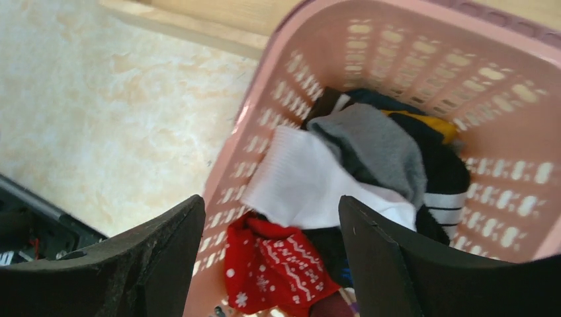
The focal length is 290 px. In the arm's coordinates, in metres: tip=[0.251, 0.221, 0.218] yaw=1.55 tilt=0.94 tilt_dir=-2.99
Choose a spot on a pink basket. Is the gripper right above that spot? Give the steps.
Pink basket: pixel (446, 61)
Going straight down, the gripper lands at: (298, 191)
Offset right in the picture ≈ 0.101 m
Offset up in the picture ≈ 0.086 m
Picture right, in the arm's axes = (cos(yaw), sin(yaw)) = (cos(1.55), sin(1.55)) = (0.021, 1.000)
Picture up, in the arm's axes = (-sin(yaw), cos(yaw)) = (-1.000, 0.021)
Move = offset right × picture right + offset up × picture up = 0.101 × (0.021, 1.000) + 0.086 × (-1.000, 0.021) = (-0.084, 0.103) m
Goal = tip + move = (0.251, 0.221) + (-0.084, 0.103) = (0.167, 0.324) m
Distance to move = √((-0.084)² + 0.103²) = 0.133 m
Lined up (within 0.02 m)? 0.133 ≥ 0.02, so no
